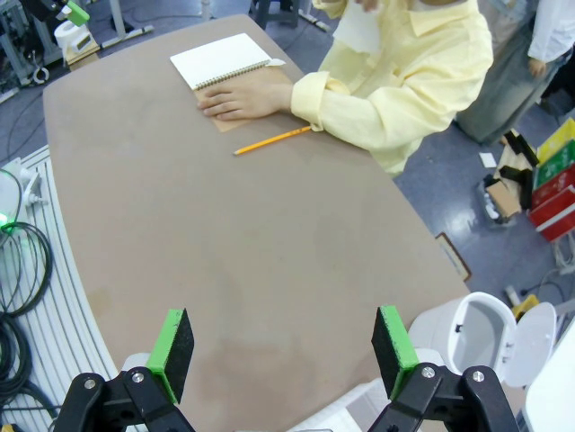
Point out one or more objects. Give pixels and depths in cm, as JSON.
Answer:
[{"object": "paper", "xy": [359, 27], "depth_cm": 61.5}]

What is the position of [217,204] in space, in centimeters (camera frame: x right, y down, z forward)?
(-12.1, -3.4, 55.0)

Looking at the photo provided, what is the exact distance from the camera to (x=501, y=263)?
164.6cm

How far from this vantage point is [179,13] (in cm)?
210.2

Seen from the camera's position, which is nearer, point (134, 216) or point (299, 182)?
point (134, 216)

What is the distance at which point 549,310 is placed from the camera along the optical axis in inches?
12.49

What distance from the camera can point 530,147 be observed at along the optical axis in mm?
2027

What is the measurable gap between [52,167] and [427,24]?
2.585 feet

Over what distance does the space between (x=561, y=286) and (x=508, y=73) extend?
143.2cm

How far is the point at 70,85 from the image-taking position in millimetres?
621

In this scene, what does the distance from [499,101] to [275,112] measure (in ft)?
5.55

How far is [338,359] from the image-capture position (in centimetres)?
47.4

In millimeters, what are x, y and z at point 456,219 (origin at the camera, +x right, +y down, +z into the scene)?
(972, -32, 1716)

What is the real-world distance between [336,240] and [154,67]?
0.58 m

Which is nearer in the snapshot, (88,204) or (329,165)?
(88,204)

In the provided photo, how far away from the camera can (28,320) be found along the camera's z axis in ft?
1.74

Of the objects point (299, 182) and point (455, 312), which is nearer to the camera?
point (455, 312)

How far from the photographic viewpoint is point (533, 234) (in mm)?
1770
